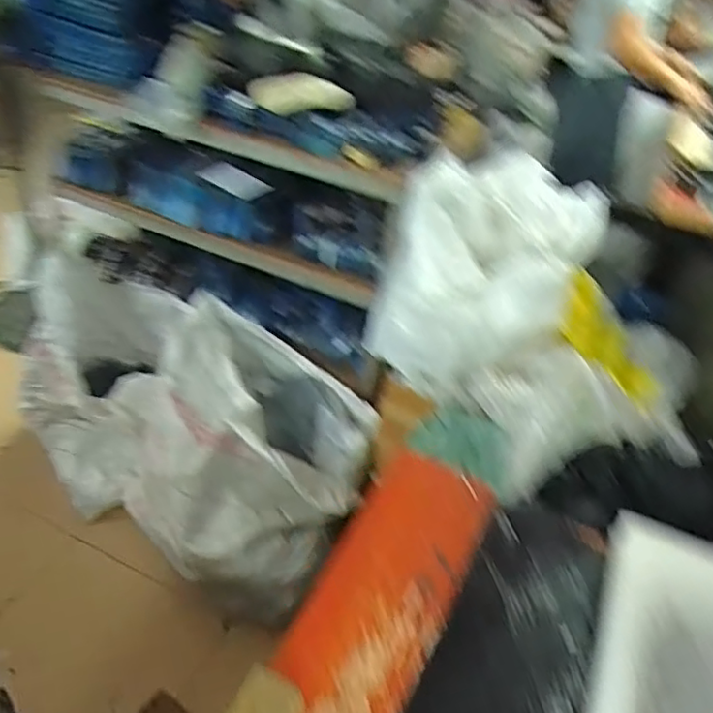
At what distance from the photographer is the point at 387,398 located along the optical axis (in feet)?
4.898

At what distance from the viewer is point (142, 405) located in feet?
5.205

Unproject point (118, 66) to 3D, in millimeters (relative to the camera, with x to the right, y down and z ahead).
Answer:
(-483, -590, 1300)

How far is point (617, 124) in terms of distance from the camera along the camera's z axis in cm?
258.1

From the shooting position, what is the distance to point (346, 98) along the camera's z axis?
1372mm

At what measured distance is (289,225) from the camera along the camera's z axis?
1663mm

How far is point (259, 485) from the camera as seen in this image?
1.534 m

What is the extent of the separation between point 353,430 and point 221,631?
578 millimetres

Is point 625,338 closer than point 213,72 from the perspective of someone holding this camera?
No

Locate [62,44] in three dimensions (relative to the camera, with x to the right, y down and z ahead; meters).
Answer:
(-0.579, -0.615, 1.260)

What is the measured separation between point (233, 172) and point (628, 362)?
1.019 metres

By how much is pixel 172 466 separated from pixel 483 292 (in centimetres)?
78.6

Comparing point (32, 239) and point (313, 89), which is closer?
point (313, 89)

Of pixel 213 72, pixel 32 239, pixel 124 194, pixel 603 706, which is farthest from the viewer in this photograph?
pixel 32 239

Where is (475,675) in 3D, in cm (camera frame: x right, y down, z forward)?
(9.9, 26.7, 53.6)

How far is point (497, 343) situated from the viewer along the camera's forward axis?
4.287 feet

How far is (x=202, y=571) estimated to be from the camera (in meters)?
1.463

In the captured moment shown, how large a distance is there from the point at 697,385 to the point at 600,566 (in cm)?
114.7

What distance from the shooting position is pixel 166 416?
157.2 centimetres

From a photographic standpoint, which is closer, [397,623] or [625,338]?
[397,623]

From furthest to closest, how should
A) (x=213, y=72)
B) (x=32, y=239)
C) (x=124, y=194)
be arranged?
(x=32, y=239) > (x=124, y=194) > (x=213, y=72)

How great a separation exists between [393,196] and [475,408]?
491 mm

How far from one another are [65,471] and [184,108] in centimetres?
95.5
